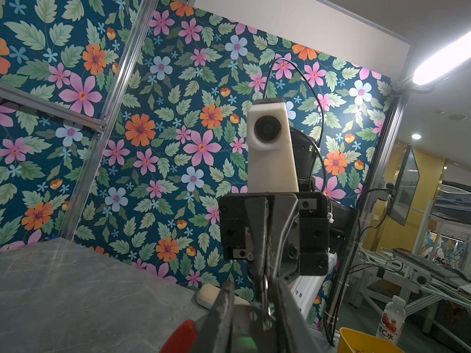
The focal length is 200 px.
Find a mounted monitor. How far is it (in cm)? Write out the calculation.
Position in the image: (409, 175)
Opposite edges: (395, 220), (414, 156)
Size in pixels = √((414 − 395)² + (220 − 156)²) = 67 px
Real size ≈ 20.5 cm
Depth = focal length × real size / size in pixels = 200 × 20.5 / 67 = 61.2 cm
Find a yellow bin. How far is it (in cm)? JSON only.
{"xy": [354, 342], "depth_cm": 65.0}
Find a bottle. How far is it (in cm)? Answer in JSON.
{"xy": [391, 322], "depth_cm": 71.4}
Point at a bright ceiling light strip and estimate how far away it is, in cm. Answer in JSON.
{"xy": [470, 43], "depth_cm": 47.6}
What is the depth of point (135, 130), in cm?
75.9
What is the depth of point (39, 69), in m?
0.508
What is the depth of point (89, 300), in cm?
49.4
